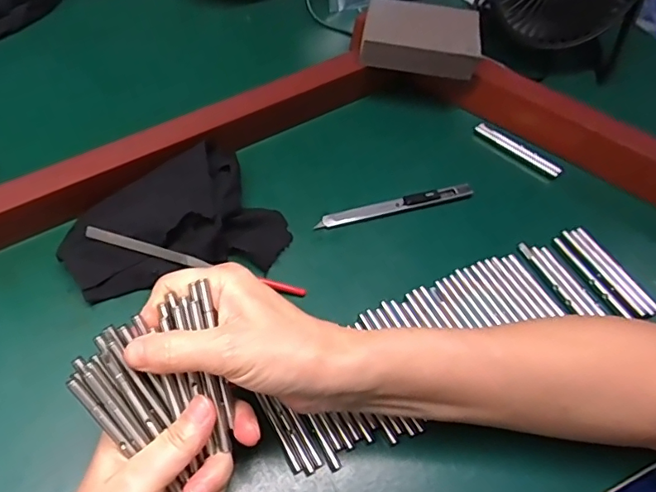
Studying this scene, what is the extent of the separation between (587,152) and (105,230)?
395 mm

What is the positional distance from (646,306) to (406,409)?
8.68 inches

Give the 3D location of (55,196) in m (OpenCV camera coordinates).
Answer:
(-0.199, -0.036, 0.347)

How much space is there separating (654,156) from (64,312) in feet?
1.50

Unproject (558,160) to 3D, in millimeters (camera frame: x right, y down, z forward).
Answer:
(189, -72, 470)

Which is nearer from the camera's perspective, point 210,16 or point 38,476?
point 38,476

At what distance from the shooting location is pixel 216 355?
0.23 metres

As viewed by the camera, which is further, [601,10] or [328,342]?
[601,10]

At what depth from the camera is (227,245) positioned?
0.37 metres

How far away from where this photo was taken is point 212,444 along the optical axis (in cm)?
25.3

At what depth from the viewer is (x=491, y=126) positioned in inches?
19.30

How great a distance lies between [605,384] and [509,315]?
10.1 centimetres

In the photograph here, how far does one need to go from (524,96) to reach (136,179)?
0.33m

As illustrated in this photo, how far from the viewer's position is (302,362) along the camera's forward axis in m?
0.24

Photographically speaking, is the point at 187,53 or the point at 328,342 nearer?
the point at 328,342

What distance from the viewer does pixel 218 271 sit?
10.10 inches

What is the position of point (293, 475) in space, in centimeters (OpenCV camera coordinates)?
(-2.2, 13.5, 29.7)

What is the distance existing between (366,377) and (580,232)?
257mm

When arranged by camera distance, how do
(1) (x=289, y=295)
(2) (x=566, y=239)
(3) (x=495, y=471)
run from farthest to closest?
(2) (x=566, y=239), (1) (x=289, y=295), (3) (x=495, y=471)

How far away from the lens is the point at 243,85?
0.61 metres

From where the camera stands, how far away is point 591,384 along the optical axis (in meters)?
0.28

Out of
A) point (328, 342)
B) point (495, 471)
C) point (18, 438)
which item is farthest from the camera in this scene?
point (495, 471)

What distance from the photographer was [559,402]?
0.28m
